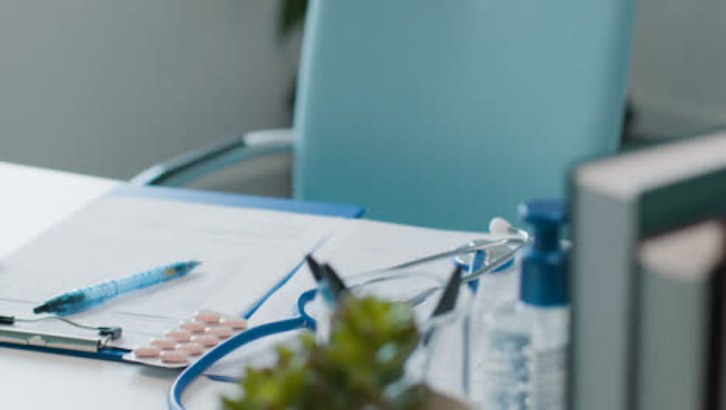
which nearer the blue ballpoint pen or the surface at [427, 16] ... the blue ballpoint pen
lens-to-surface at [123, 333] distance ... 100.9 centimetres
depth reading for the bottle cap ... 80.5 centimetres
